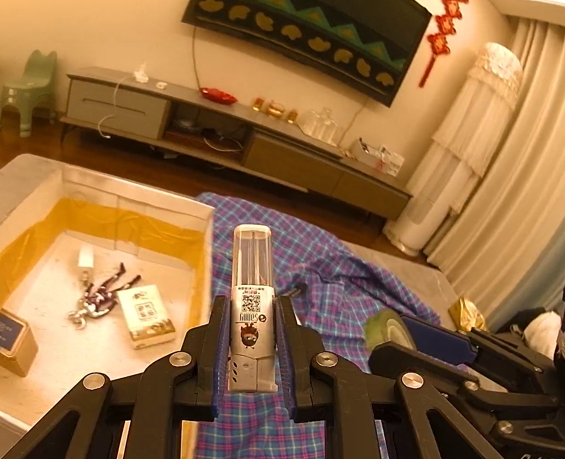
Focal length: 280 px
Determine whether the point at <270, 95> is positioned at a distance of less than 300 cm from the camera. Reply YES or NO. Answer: YES.
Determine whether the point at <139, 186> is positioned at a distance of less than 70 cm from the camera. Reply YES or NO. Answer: YES.
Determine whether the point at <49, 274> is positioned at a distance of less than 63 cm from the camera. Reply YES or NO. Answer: YES.
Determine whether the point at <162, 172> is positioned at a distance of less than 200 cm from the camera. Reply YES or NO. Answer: YES.
